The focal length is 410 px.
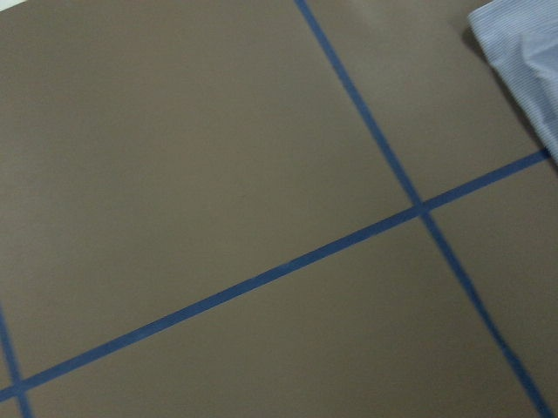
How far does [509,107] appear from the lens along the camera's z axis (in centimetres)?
38.5

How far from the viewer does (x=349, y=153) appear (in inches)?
15.19

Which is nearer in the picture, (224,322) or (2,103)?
(224,322)

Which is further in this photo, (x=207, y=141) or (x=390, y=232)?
(x=207, y=141)

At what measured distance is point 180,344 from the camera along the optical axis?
351 mm

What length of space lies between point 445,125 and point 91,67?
36.7cm

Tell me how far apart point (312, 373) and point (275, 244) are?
0.375ft

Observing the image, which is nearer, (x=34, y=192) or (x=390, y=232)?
(x=390, y=232)

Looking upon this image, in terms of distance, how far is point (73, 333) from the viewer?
362mm

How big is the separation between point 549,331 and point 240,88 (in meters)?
0.36

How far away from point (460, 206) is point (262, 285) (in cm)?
19.2

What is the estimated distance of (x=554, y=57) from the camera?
0.39 metres

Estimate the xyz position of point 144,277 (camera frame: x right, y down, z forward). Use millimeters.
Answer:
(-123, 60, 370)

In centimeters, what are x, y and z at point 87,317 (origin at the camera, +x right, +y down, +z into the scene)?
(-17.3, 9.6, 36.5)

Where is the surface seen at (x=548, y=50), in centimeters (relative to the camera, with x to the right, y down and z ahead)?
(26.4, -15.7, 39.4)

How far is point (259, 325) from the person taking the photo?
1.156 feet

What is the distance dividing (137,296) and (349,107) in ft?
0.88

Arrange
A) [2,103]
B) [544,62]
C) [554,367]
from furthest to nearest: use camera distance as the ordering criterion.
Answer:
[2,103] > [544,62] > [554,367]

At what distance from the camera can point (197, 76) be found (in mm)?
418

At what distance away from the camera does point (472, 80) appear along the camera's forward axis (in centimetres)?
39.4

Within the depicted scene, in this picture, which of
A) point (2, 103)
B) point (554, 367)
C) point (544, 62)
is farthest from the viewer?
point (2, 103)

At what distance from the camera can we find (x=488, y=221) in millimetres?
361

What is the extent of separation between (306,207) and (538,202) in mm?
207
